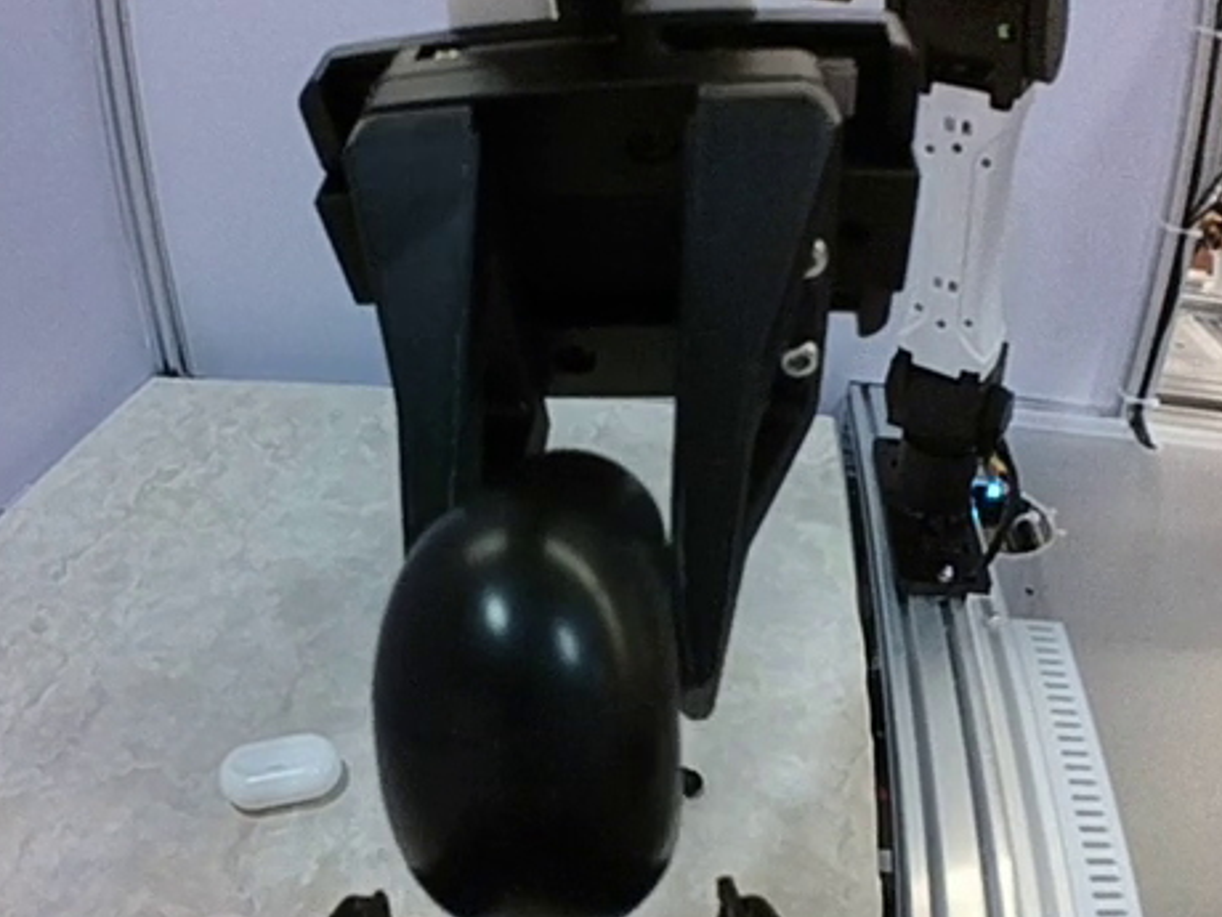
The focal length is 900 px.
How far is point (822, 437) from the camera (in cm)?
76.2
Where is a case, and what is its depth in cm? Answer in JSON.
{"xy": [524, 695], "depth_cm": 6.0}
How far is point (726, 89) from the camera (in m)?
0.11
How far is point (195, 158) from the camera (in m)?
0.85
